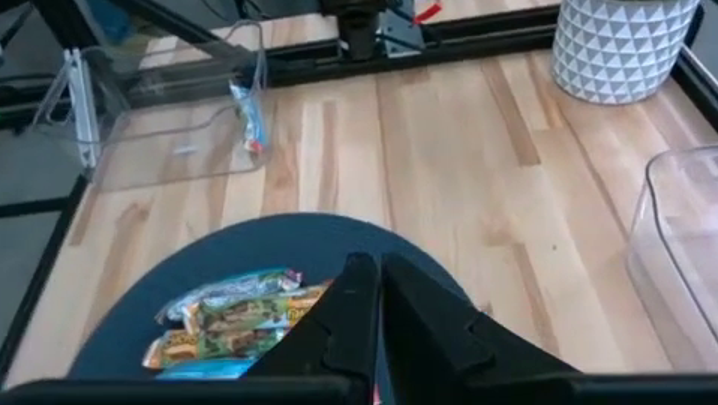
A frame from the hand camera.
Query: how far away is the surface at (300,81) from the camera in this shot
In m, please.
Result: 0.677 meters
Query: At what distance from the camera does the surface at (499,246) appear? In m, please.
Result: 0.471 meters
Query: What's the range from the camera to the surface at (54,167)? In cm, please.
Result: 193.7 centimeters
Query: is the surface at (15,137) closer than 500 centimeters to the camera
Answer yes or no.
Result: Yes
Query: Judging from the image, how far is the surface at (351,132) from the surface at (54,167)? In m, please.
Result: 1.821 meters
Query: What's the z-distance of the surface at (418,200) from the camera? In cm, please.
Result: 51.8 centimeters
